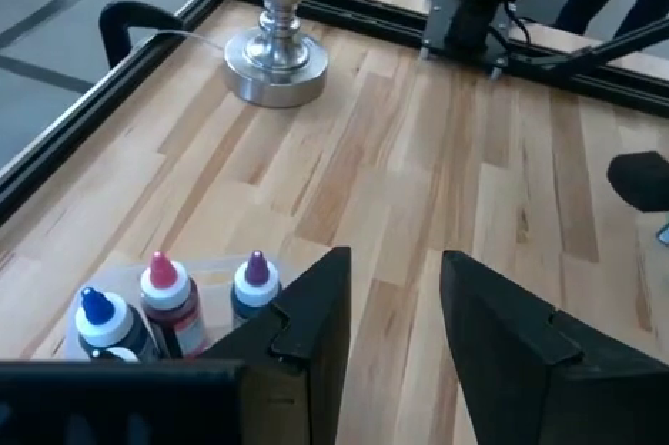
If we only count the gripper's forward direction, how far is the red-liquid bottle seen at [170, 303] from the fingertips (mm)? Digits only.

141

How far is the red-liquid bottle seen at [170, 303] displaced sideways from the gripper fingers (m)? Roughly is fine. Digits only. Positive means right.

-0.13

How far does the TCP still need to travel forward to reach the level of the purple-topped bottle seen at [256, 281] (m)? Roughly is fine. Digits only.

0.16

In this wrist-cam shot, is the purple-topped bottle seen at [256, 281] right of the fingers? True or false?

false

